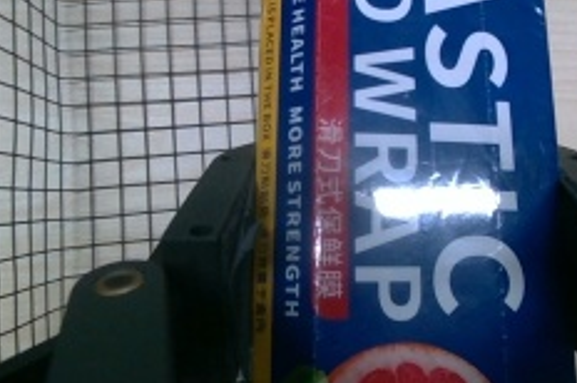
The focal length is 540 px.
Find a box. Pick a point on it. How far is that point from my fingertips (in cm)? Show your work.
Where the fingertips would meet: pixel (392, 185), depth: about 11.4 cm
Box: pixel (414, 354), depth: about 7.6 cm
Forward = object depth - fingertip depth = 7.6 - 11.4 = -3.8 cm
Right of the fingertips: about 0.0 cm
Down from the fingertips: about 2.1 cm
Distance = sqrt(forward^2 + right^2 + down^2) = sqrt((-3.8)^2 + 0.0^2 + 2.1^2) = 4.3 cm
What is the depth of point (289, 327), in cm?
7.6
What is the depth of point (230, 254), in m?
0.07
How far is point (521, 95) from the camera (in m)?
0.09
